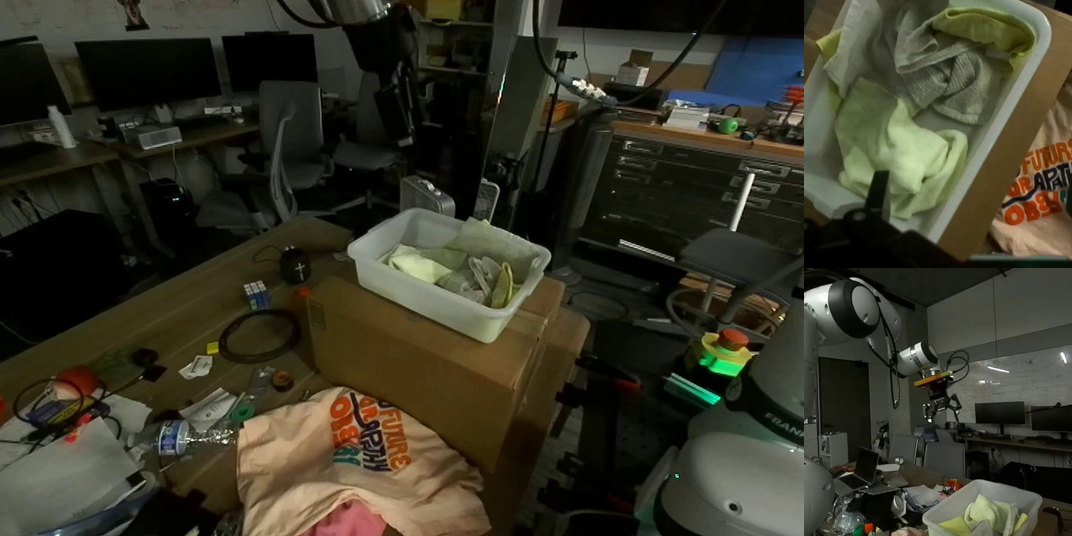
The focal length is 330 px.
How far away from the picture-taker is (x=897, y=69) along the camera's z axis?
0.457 m

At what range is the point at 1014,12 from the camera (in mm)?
417

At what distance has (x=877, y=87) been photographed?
20.23 inches

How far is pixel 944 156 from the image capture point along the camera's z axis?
48.1 centimetres

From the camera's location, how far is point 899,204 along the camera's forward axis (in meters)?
0.493

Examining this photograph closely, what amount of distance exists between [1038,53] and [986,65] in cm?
8.8

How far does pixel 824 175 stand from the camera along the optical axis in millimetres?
519

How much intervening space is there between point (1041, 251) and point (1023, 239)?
0.045 meters

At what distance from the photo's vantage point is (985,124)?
0.501 meters

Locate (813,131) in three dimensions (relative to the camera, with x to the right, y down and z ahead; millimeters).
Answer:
(-196, -4, 511)

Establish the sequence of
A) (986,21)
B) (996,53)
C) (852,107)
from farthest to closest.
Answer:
(852,107), (996,53), (986,21)

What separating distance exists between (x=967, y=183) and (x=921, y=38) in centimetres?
20.7

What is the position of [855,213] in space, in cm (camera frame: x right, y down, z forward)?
(-2.9, 2.8, 11.3)

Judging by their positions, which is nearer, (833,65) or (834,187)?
(833,65)

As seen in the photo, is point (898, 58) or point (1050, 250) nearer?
point (898, 58)

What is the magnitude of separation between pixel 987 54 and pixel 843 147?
0.880ft

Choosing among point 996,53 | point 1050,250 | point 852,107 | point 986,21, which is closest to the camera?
point 986,21

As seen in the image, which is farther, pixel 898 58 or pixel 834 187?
pixel 834 187

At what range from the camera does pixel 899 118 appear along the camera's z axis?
19.64 inches

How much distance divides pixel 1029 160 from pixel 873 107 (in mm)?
360

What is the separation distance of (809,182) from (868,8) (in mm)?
264

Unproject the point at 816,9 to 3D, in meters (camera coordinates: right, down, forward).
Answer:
(-0.323, -0.329, 0.864)

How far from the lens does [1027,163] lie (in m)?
0.708
